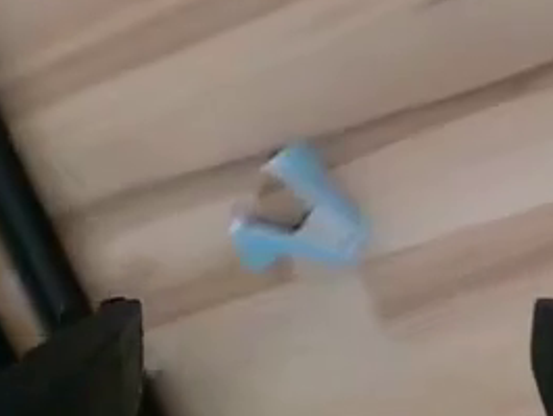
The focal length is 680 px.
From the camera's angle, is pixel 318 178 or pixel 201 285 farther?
pixel 201 285

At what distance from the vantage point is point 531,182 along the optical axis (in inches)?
10.72

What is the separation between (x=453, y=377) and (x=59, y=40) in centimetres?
23.0

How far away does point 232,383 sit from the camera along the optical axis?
1.065 ft

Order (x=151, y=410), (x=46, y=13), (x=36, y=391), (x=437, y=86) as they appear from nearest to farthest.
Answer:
(x=36, y=391), (x=437, y=86), (x=46, y=13), (x=151, y=410)

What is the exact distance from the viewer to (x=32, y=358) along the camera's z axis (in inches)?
3.24

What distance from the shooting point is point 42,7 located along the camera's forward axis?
29.7cm

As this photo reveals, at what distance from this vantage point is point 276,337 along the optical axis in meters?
0.314

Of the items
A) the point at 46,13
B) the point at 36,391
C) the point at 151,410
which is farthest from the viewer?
the point at 151,410

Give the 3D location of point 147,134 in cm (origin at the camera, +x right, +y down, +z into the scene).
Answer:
(-5.8, -3.2, 30.2)

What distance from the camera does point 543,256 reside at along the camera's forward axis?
278 mm

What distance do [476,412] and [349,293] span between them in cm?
7.9

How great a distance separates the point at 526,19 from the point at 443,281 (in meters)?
0.111

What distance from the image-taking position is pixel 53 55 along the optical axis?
0.991 ft

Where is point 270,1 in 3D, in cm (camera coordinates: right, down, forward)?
(-0.3, -8.4, 27.6)

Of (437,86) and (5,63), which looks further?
(5,63)

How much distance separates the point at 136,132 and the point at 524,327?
19.0 cm

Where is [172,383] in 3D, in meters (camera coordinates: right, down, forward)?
(-0.051, 0.086, 0.332)

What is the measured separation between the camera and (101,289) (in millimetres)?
327

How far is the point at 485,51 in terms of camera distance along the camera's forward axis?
264 mm

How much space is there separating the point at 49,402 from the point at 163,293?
0.823ft

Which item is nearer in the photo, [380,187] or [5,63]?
[380,187]

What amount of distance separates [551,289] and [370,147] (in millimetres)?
97
